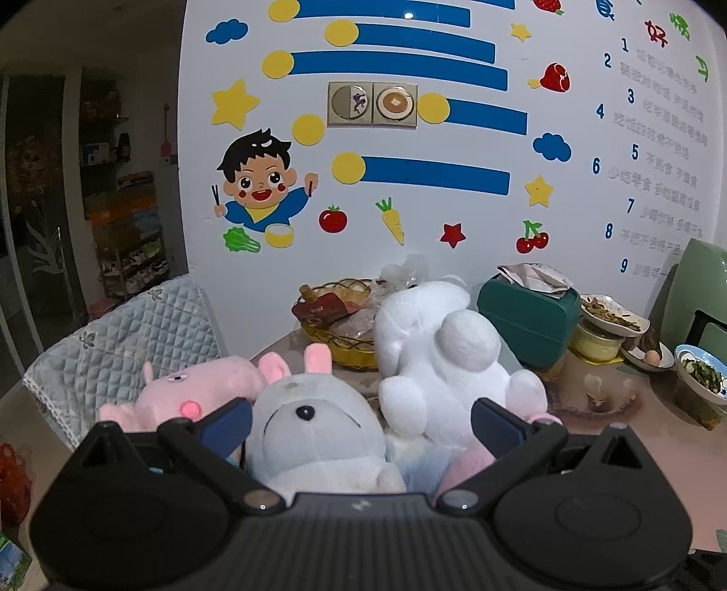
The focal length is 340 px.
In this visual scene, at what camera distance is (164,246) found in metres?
2.538

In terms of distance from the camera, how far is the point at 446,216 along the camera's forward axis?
25.24 inches

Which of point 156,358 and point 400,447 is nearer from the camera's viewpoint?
point 400,447

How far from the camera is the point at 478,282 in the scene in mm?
699

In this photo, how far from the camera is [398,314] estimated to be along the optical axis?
269 mm

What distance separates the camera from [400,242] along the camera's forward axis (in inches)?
26.41

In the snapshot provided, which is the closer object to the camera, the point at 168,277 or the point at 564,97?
the point at 564,97

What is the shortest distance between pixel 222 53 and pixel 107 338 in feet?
1.935

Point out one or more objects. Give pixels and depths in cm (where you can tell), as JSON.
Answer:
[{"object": "wire basket", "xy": [336, 318]}, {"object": "grey rabbit plush", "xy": [313, 423], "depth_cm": 17.3}, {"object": "white plush", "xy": [436, 355], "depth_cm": 23.5}, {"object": "pink pig plush", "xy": [195, 391], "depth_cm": 19.8}]

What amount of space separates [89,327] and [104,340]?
0.108 ft

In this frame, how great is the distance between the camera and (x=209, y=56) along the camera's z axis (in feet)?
1.608

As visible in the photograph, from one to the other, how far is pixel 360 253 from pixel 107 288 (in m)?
2.480

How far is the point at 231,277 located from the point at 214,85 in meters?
0.433

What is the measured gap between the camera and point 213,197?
638 mm

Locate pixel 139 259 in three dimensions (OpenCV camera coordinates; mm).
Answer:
(-1773, -478, 2265)

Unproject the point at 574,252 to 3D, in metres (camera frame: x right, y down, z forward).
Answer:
(0.488, -0.152, 0.653)

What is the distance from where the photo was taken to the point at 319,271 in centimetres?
70.6

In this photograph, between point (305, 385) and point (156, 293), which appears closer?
point (305, 385)
